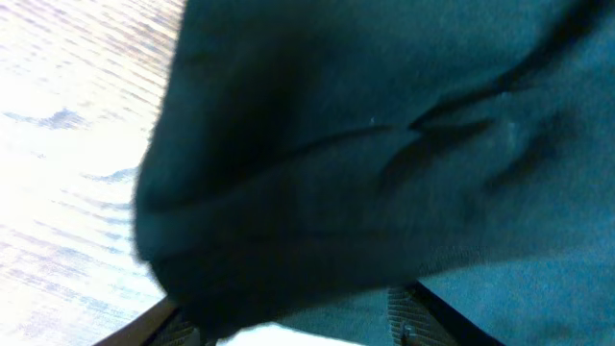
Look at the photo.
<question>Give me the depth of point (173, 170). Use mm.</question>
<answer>approx. 113 mm</answer>
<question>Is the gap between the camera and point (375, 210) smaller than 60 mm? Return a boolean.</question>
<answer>false</answer>
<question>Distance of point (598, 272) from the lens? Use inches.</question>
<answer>approx. 4.8 in</answer>
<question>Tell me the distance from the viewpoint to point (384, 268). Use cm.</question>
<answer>approx. 11.5 cm</answer>
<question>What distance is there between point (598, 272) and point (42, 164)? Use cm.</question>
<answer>approx. 22.1 cm</answer>
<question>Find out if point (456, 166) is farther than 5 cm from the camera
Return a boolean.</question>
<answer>true</answer>
